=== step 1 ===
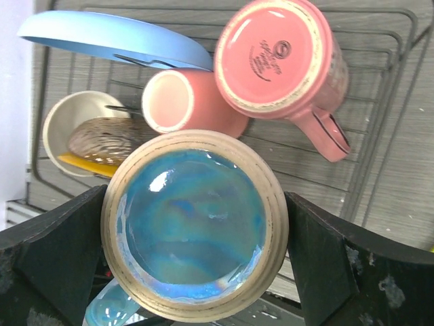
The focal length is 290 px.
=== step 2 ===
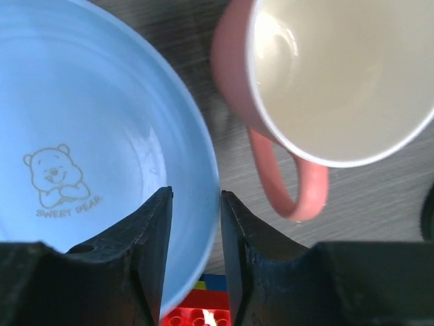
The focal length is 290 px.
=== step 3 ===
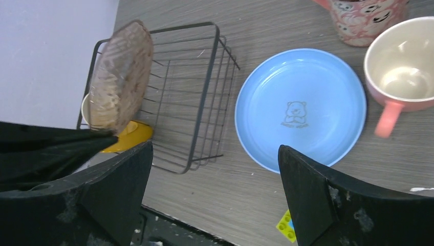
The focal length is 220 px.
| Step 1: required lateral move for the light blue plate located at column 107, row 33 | Left |
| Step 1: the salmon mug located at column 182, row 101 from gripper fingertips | 13.3 centimetres |
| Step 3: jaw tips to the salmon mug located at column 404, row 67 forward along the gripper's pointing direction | 15.5 centimetres |
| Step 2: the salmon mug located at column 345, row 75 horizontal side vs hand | Right |
